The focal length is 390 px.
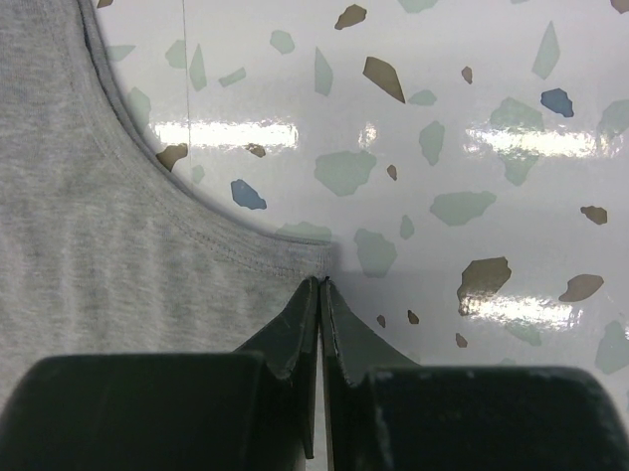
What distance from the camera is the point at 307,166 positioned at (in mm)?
142

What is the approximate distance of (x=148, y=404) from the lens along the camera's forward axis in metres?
0.031

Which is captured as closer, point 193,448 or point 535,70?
point 193,448

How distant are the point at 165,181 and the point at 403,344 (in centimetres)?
11.2

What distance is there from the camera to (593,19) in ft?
0.369

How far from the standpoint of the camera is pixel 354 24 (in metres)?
0.128

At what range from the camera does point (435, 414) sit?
0.030 m

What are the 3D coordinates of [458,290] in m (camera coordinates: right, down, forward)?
(0.052, 0.020, 0.140)

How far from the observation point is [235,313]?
16.3 centimetres

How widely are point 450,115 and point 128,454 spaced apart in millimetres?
127

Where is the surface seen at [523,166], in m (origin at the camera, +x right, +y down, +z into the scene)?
(0.068, -0.023, 0.126)

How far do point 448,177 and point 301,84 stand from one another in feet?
0.196

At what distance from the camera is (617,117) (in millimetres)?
116

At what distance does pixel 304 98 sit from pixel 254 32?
0.093ft

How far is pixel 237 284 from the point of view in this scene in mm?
159

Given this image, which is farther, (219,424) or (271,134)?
(271,134)

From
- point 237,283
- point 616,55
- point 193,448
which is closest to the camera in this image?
point 193,448

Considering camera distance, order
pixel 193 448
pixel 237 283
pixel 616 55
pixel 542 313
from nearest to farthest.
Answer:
pixel 193 448 < pixel 616 55 < pixel 542 313 < pixel 237 283

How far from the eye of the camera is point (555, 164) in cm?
12.3

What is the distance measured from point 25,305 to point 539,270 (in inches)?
8.80

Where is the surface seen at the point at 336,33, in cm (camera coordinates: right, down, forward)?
(0.7, -6.7, 13.0)

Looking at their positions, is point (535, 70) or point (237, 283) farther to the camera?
point (237, 283)
